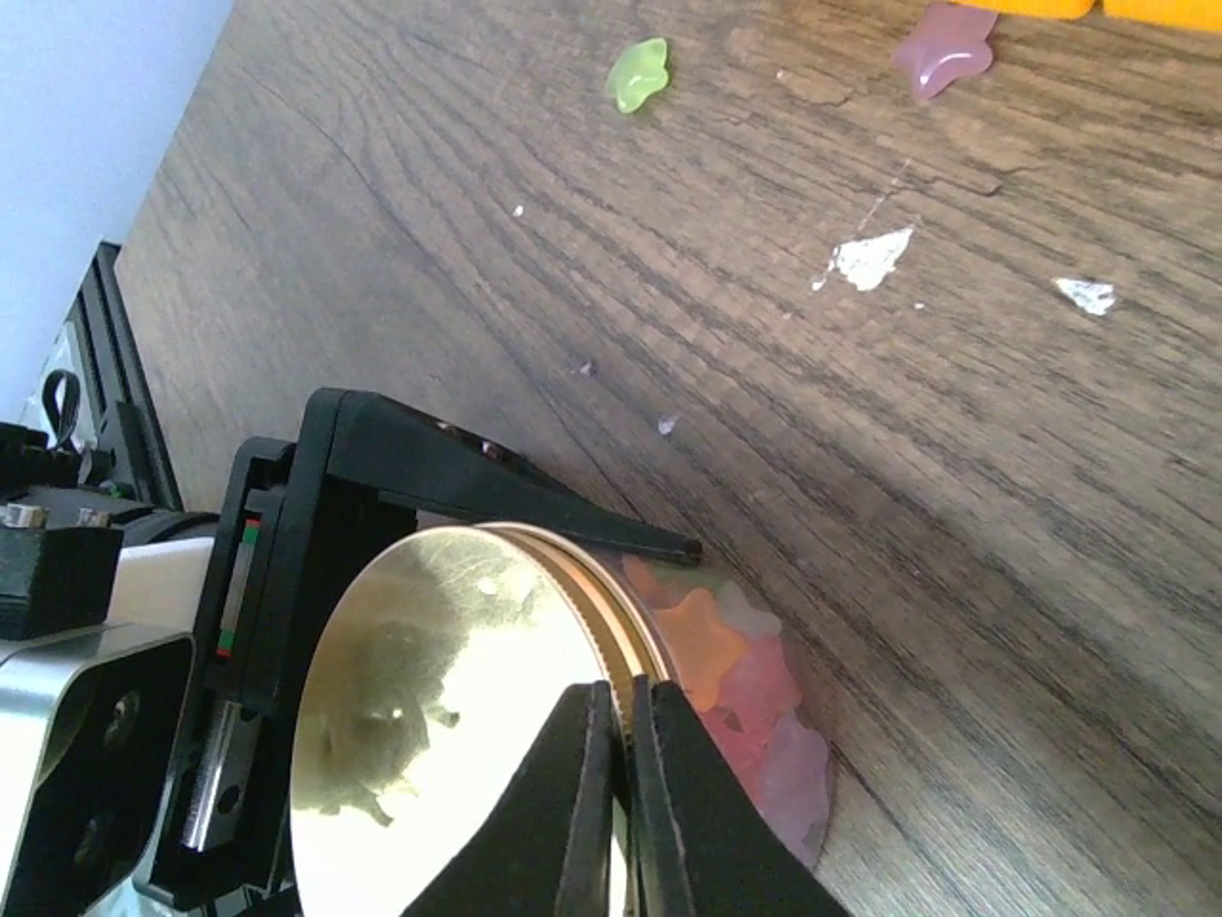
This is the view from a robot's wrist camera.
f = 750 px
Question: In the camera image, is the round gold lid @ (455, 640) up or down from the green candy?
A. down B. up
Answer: A. down

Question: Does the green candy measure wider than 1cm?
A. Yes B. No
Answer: A. Yes

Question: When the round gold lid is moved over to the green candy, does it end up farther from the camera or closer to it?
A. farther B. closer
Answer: A. farther

